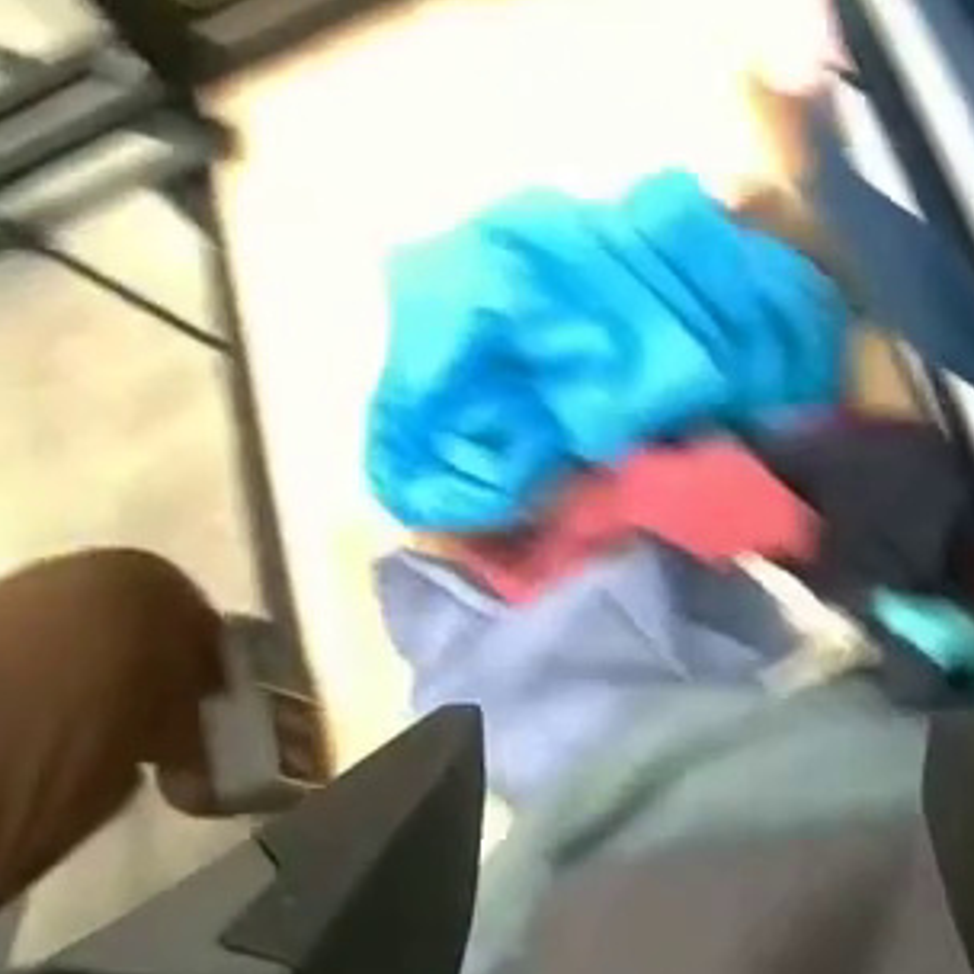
the bright-blue garment @ (603, 325) maximum length: 19.5 cm.
the bright-blue garment @ (603, 325) measured width: 11.0 cm.
real distance the red garment @ (696, 495) to the bright-blue garment @ (603, 325): 8.3 cm.
